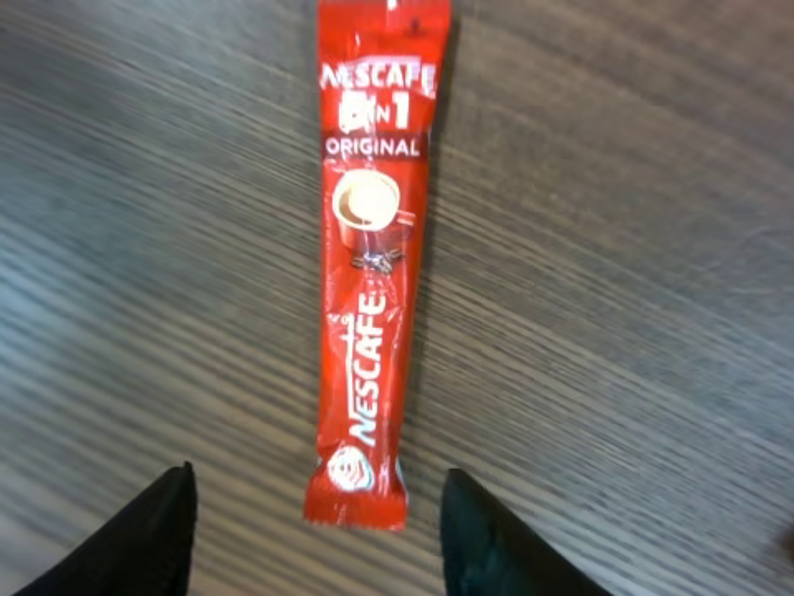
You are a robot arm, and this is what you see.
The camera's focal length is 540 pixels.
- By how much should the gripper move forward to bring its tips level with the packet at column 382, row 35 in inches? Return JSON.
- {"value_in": 3.0}
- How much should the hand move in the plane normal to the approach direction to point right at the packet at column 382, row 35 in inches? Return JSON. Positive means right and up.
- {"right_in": 0.6, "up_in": 3.0}
